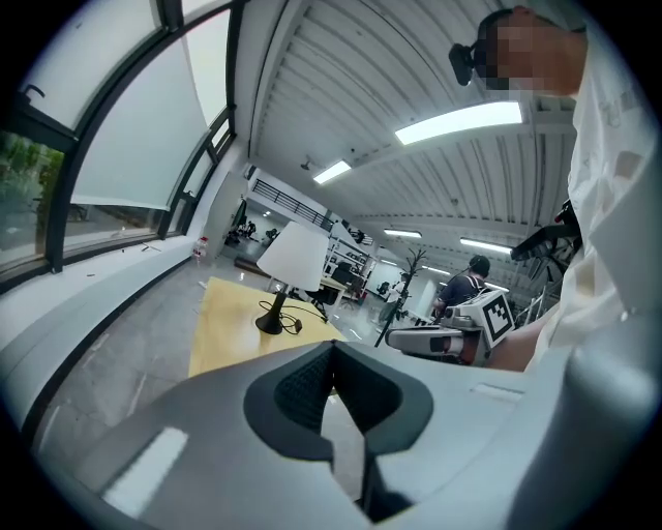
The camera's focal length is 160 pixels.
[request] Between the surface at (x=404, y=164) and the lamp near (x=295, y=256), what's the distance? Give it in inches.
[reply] 101.2 inches.
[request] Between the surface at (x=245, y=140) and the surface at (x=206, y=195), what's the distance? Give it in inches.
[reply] 51.9 inches.
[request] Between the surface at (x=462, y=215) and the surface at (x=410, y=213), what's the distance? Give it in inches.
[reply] 49.0 inches.
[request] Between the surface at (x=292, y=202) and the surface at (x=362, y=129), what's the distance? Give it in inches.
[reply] 157.6 inches.
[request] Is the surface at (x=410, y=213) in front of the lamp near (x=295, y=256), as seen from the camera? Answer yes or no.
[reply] No.
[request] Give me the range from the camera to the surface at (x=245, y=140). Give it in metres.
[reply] 2.343 metres.
